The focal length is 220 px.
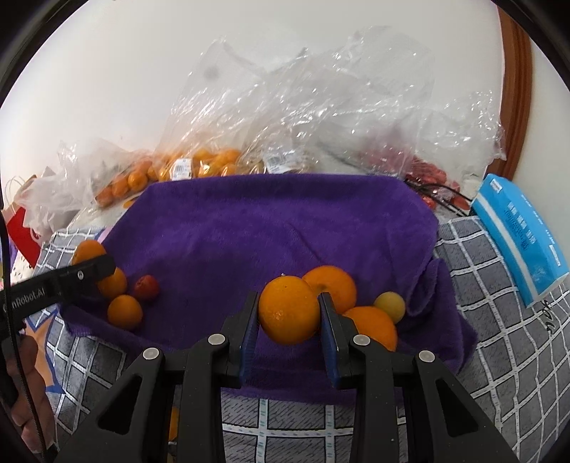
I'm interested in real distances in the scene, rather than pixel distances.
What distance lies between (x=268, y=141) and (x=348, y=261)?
0.614 feet

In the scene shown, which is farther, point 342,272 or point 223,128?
point 223,128

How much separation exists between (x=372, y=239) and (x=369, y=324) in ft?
0.366

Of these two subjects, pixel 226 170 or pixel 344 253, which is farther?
pixel 226 170

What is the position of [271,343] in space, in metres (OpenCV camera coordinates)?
(-0.012, 0.070, 0.140)

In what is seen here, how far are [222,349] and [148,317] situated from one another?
0.422ft

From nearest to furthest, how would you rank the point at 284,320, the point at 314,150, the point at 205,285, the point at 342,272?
the point at 284,320, the point at 342,272, the point at 205,285, the point at 314,150

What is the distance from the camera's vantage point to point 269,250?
7.98 inches

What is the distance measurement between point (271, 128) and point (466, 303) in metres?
0.300

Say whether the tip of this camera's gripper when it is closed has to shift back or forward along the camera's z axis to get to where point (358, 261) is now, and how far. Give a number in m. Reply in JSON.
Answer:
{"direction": "forward", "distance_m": 0.057}

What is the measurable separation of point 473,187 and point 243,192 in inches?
14.64

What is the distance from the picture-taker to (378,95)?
175 mm

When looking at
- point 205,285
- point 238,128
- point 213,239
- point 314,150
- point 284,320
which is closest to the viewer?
point 284,320

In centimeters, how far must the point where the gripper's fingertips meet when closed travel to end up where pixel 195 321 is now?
8.2

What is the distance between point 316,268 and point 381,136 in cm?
17.3

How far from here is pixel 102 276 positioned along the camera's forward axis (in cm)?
12.1

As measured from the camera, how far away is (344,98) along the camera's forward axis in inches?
7.79

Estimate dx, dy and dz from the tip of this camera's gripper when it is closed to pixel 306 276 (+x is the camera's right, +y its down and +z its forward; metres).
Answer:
(0.011, -0.014, 0.018)

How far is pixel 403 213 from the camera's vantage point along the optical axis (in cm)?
19.4

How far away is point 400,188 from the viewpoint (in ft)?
0.686

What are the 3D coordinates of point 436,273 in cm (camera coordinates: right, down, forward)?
(10.7, 2.2, 13.2)

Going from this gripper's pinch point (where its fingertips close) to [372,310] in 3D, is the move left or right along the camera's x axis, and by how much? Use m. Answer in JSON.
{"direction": "right", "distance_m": 0.047}

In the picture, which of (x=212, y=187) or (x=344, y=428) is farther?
(x=212, y=187)

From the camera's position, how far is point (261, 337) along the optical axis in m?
0.144

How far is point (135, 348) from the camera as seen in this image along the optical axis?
10.9 centimetres

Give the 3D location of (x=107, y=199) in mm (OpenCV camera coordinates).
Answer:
(-338, -80, 300)

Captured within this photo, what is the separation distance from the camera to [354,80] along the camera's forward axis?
16.4cm
